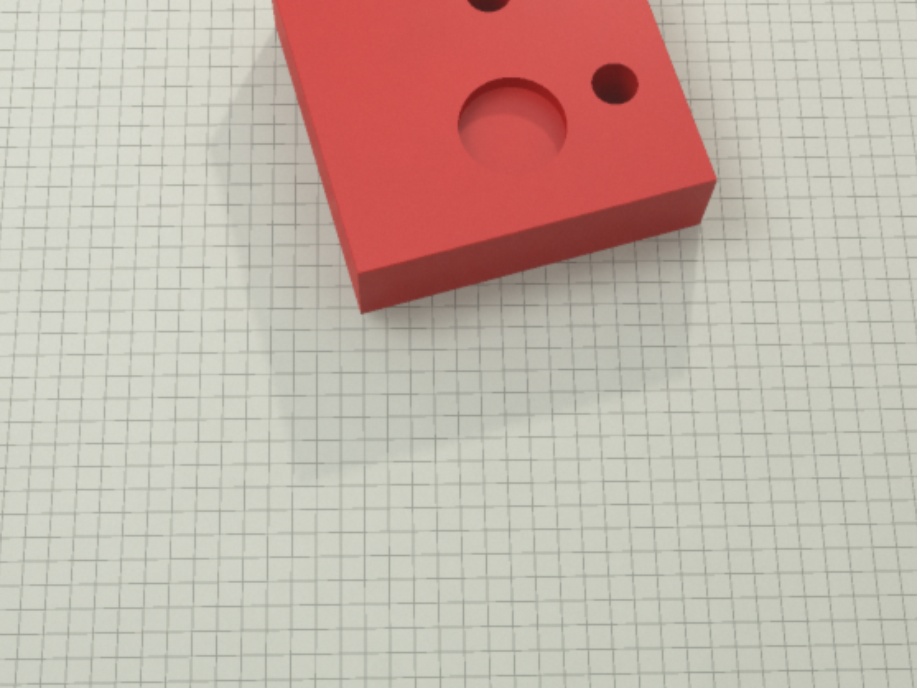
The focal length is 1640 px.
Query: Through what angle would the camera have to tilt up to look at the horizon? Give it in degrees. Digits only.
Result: 70
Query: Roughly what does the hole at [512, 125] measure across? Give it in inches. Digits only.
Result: 1.9
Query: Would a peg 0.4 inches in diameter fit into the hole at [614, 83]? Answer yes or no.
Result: yes
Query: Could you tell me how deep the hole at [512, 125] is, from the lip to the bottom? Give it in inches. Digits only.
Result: 0.4
